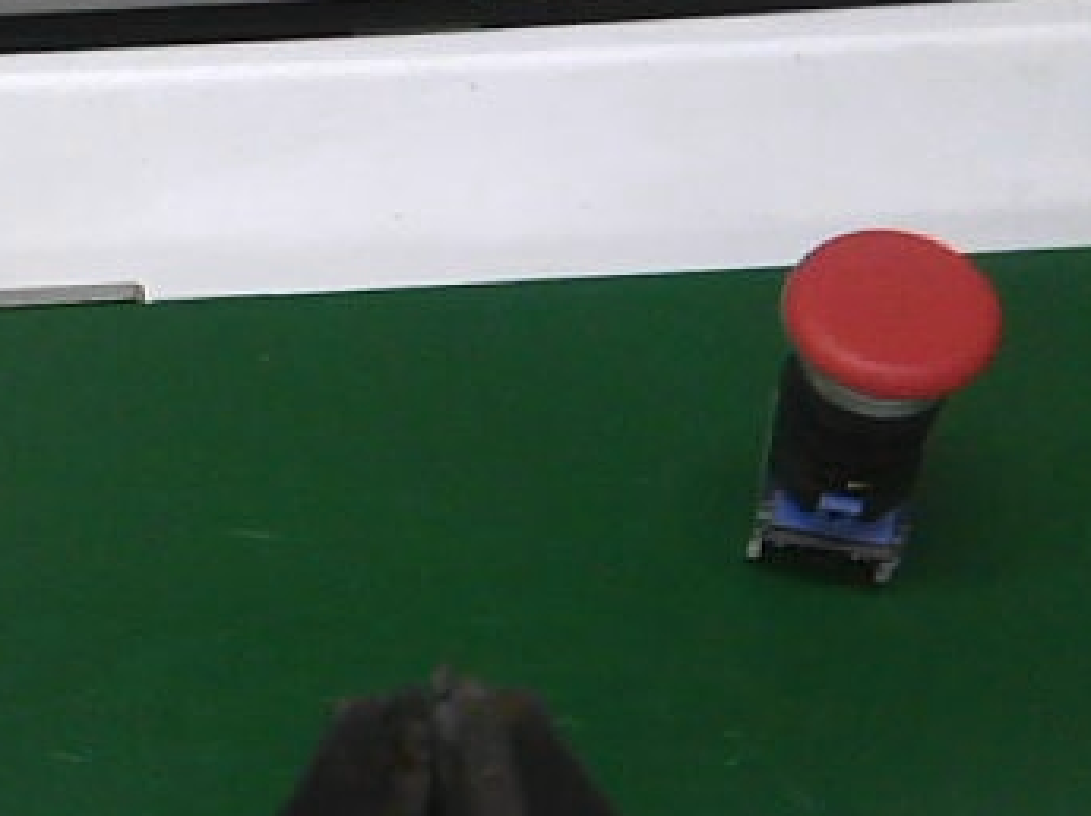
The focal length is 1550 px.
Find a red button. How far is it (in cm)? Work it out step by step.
Location: (896, 314)
Edges: (785, 316), (1000, 316)
Size in the image = 1000 − 785 = 215 px
True size ≈ 3.8 cm
Distance from the camera = focal length × true size ÷ size in the image = 1550 × 3.8 ÷ 215 = 27.4 cm
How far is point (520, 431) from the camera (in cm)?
35.7
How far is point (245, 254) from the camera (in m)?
0.48
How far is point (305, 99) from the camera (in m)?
0.51
